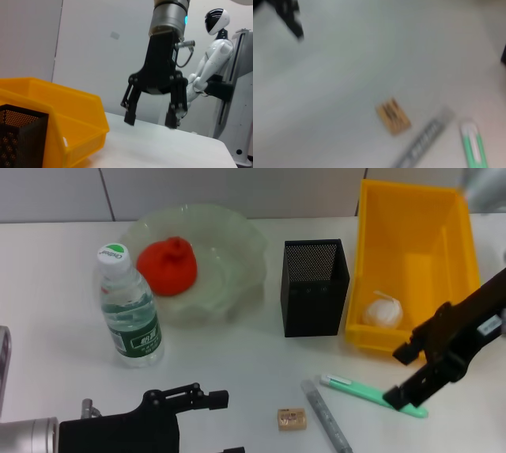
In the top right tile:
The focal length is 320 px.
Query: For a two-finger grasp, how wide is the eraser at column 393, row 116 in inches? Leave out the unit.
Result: 0.9
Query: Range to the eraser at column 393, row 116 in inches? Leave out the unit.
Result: 12.8
